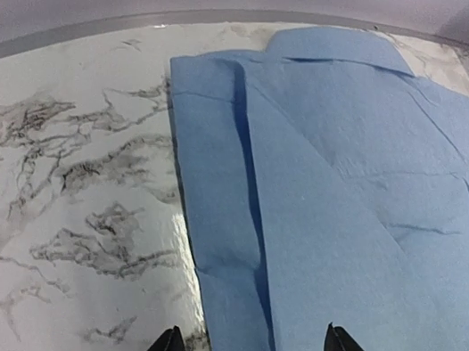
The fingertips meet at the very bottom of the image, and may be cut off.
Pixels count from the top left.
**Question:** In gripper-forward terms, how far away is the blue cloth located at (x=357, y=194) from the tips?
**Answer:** Ignoring sideways offset, the blue cloth located at (x=357, y=194) is ahead of the fingertips along the tool axis by 4.8 inches.

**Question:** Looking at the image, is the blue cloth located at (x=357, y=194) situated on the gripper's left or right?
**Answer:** In this image, the blue cloth located at (x=357, y=194) sits on the gripper's right.

